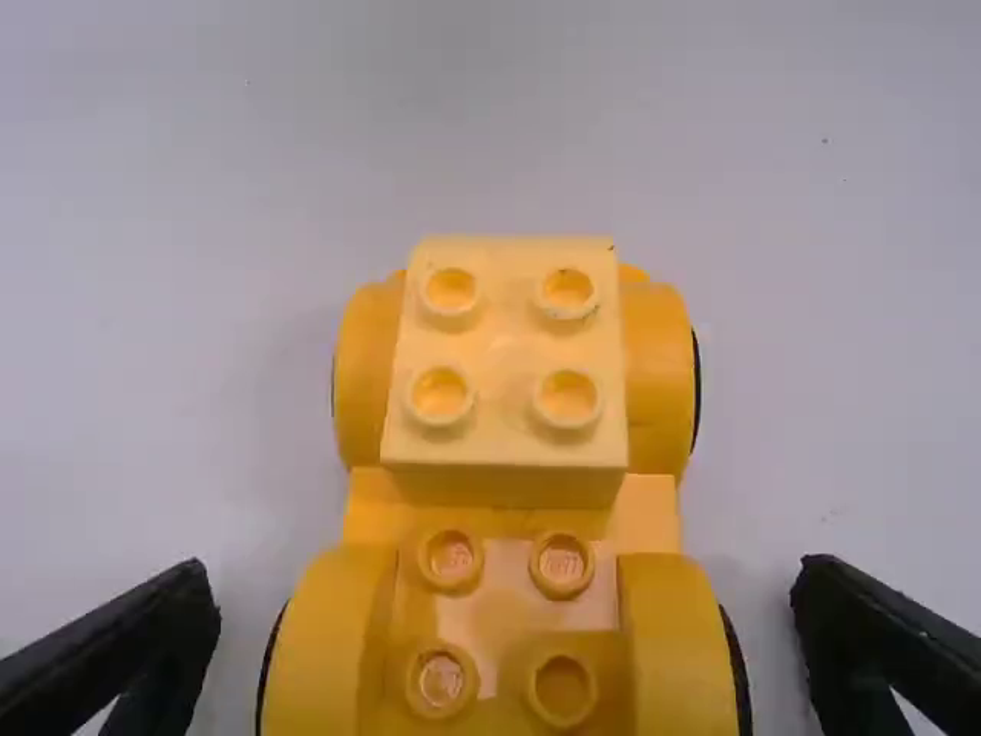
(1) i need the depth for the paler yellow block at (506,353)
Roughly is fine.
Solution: Approx. 82 millimetres
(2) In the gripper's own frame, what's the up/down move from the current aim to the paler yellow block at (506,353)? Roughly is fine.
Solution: 39 millimetres up
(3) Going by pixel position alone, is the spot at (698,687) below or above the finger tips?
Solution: Below
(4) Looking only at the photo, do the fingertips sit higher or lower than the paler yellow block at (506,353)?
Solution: Lower
